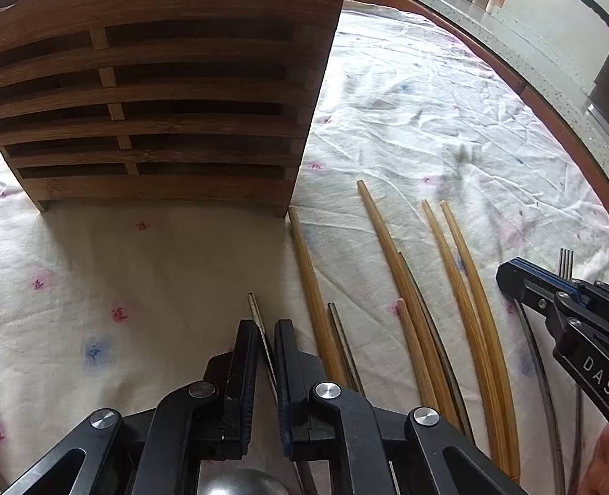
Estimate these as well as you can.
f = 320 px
<question>the spot at pixel (x=250, y=330) vs the spot at pixel (x=419, y=197), which is further away
Reply in plain English.</question>
<answer>It's the spot at pixel (x=419, y=197).</answer>
<question>How far is the spot at pixel (x=282, y=109) from me, looking through this camera (inches)? Reply in plain English.</question>
<answer>Close to 4.2 inches.</answer>
<question>The spot at pixel (x=381, y=43) or the spot at pixel (x=37, y=370): which one is nearer the camera? Reply in plain English.</question>
<answer>Should be the spot at pixel (x=37, y=370).</answer>
<question>Tell me the distance from the viewpoint to the spot at pixel (x=346, y=222). I need it in inches. Reply in plain English.</question>
<answer>Its depth is about 6.5 inches.</answer>
<question>What's the camera depth reading for the spot at pixel (x=511, y=386) (inches)? Reply in plain English.</question>
<answer>The spot at pixel (x=511, y=386) sits about 5.3 inches away.</answer>
<question>So how far is the spot at pixel (x=282, y=109) from the spot at pixel (x=419, y=197) (inches)? Reply in plain English.</question>
<answer>They're about 4.4 inches apart.</answer>
